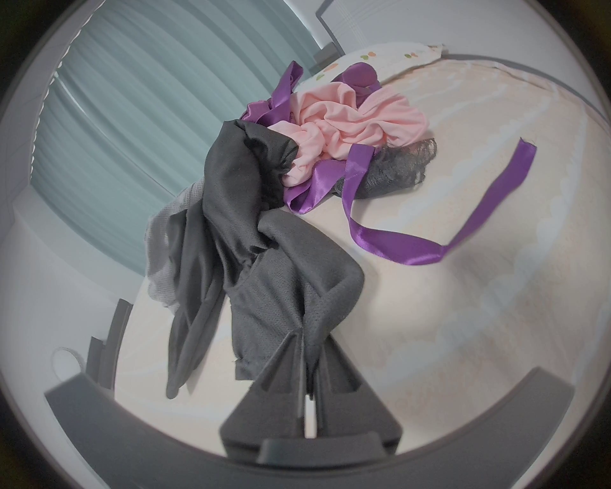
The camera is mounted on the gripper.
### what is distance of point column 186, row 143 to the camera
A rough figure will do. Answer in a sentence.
The distance between the lens and point column 186, row 143 is 99 cm.

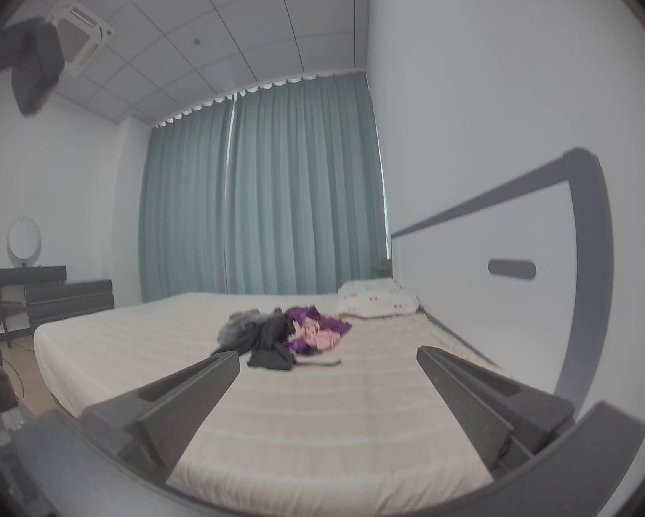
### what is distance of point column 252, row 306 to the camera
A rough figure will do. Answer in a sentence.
The distance between the lens and point column 252, row 306 is 125 cm.

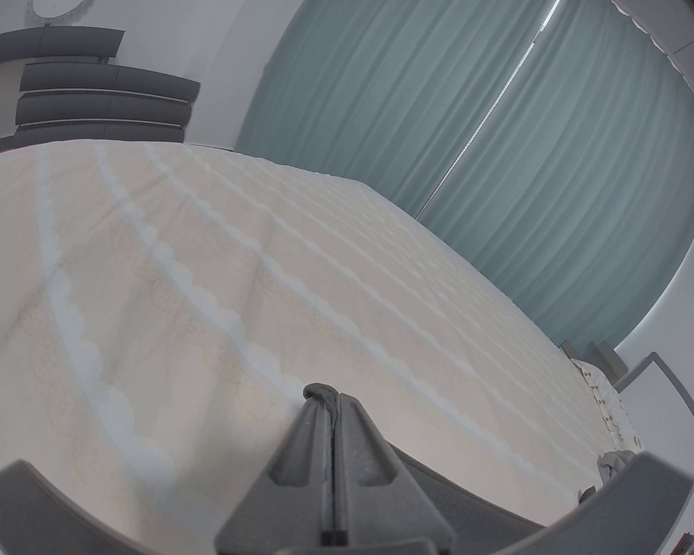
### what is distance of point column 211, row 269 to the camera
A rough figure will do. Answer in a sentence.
The distance between the lens and point column 211, row 269 is 15 cm.

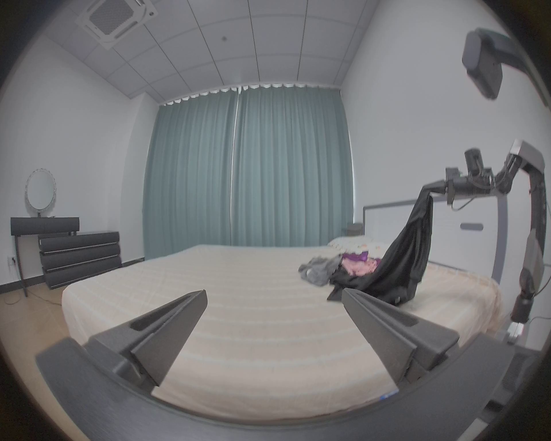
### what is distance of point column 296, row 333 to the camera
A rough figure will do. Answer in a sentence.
The distance between the lens and point column 296, row 333 is 35 cm.

